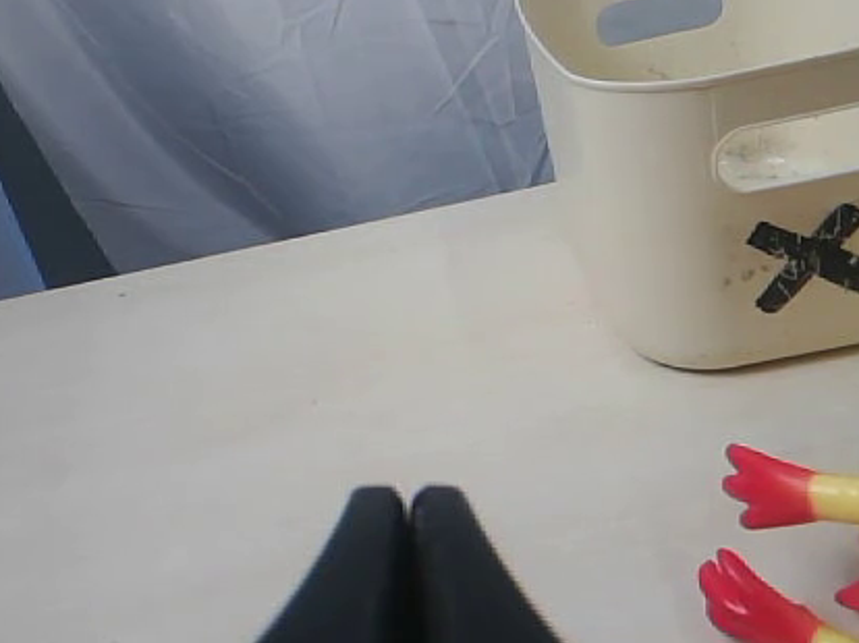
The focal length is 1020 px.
**In the image from the wrist camera, what shift lines the gripper up on the red feet at (745,606) (inches)? Return JSON. Count right and up as positive.**
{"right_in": 4.2, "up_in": -5.4}

**would 10 inches of forward travel leave the gripper short of the red feet at (745,606)
Return JSON.**
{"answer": false}

